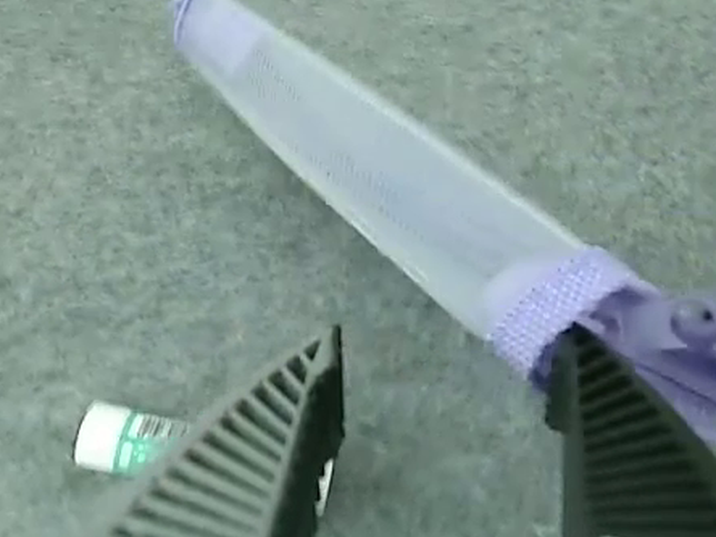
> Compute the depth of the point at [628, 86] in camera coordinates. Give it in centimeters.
42.9 centimeters.
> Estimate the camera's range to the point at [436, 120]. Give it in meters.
Depth: 0.383 meters.
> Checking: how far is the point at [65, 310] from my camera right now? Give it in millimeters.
Somewhere near 284 millimeters.
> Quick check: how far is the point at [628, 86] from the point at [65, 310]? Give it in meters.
I get 0.335 meters.
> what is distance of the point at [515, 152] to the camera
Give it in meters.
About 0.378 meters.
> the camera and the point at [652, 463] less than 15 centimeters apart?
yep
